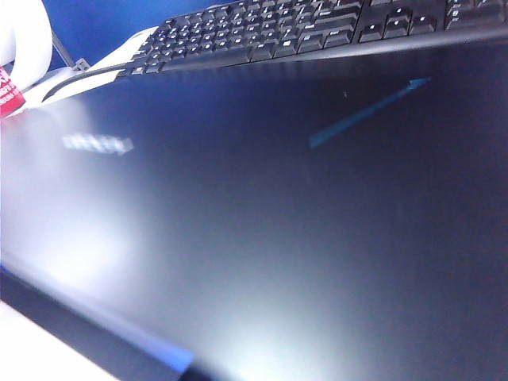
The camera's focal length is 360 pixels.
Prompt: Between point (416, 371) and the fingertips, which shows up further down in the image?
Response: point (416, 371)

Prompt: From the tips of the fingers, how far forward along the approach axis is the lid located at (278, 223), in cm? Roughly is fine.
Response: 7 cm

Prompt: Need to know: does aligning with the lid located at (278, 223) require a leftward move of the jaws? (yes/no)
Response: no

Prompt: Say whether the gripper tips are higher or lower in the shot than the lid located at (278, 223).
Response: lower

